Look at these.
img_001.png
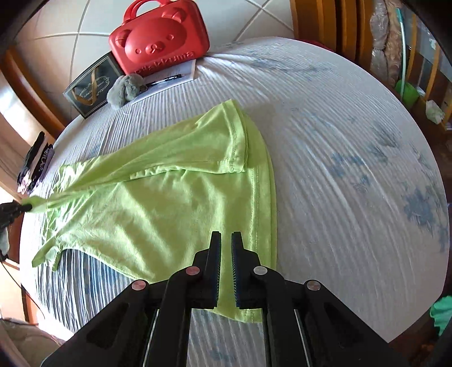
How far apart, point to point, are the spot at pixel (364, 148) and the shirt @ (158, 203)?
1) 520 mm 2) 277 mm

2

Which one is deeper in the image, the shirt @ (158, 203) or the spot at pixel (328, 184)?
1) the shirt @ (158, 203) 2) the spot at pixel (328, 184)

1

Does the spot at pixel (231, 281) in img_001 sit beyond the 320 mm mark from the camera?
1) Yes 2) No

2

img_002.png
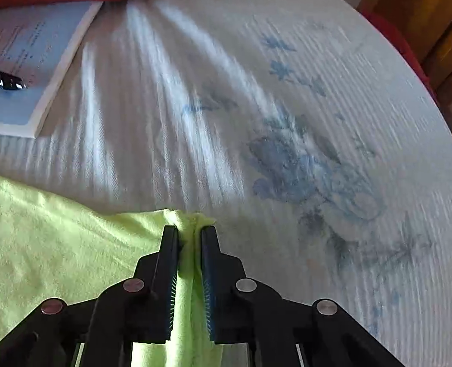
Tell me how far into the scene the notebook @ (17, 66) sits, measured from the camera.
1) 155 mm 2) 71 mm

1

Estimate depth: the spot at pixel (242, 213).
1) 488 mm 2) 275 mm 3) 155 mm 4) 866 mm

3

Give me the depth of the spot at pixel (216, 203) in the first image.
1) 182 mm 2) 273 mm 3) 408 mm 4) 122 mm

1

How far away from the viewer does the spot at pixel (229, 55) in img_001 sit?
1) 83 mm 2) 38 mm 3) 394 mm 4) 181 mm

3

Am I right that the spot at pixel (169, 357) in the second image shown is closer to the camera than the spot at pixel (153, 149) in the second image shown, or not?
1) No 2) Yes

2

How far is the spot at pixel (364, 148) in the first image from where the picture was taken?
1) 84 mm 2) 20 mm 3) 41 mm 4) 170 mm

4

